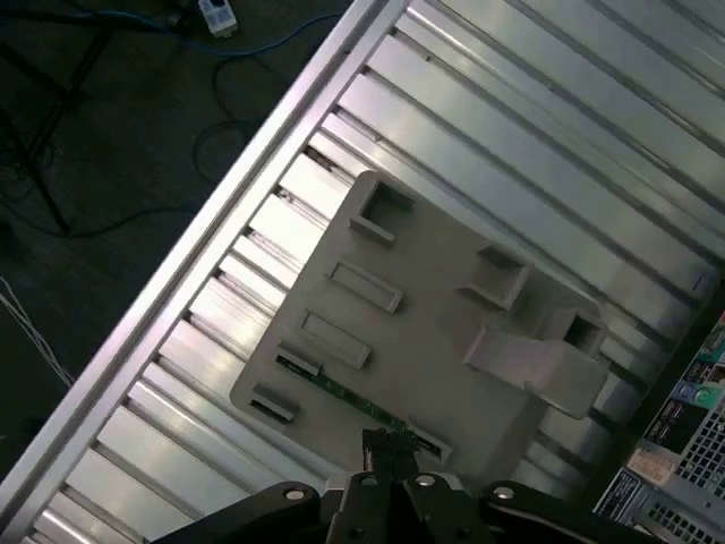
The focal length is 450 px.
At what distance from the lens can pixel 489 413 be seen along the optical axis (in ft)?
1.120

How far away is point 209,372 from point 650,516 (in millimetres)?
332

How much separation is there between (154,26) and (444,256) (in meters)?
1.146

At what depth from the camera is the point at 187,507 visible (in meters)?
0.339

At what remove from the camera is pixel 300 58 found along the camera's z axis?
3.918ft

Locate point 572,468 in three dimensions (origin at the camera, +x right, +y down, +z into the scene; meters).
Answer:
(0.165, 0.150, 0.348)

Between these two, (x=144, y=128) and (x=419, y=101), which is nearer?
(x=419, y=101)

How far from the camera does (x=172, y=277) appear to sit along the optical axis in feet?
1.126

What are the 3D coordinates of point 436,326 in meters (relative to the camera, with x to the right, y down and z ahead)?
(0.057, 0.038, 0.341)

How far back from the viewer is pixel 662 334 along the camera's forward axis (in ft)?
1.162

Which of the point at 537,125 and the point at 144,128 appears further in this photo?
the point at 144,128

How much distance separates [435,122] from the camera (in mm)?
356

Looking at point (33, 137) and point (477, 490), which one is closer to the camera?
point (477, 490)

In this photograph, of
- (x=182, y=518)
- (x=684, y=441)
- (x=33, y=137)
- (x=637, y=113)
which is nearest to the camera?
(x=684, y=441)

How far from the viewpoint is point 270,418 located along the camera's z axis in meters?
0.316

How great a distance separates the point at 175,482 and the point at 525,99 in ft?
1.334

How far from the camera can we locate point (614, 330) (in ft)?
1.159

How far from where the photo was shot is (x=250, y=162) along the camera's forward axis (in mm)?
349

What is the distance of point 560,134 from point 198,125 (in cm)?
105.1

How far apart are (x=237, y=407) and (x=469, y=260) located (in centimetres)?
20.8

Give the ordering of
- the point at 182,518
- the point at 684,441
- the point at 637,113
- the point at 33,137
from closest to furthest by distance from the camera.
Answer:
the point at 684,441, the point at 182,518, the point at 637,113, the point at 33,137

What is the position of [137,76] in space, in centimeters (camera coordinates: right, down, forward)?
(-59.6, -53.4, 117.7)

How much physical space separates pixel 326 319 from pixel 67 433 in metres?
0.220
